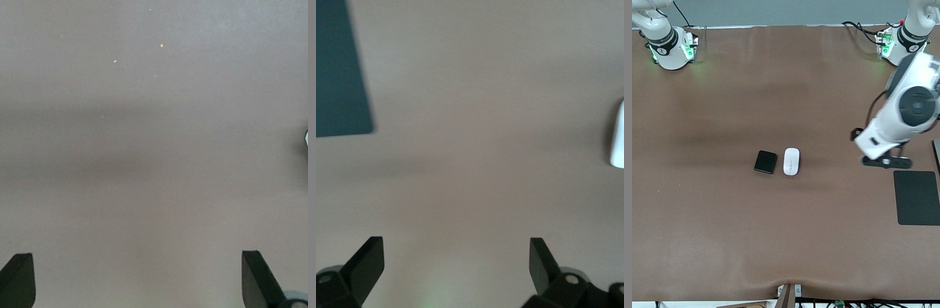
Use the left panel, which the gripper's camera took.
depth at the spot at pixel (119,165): 638 mm.
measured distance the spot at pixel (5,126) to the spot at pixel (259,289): 599 mm.
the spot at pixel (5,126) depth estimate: 632 mm.
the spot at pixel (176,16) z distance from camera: 559 mm.
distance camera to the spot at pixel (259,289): 123 mm.
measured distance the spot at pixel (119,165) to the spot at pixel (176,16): 273 mm.
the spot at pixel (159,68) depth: 585 mm.
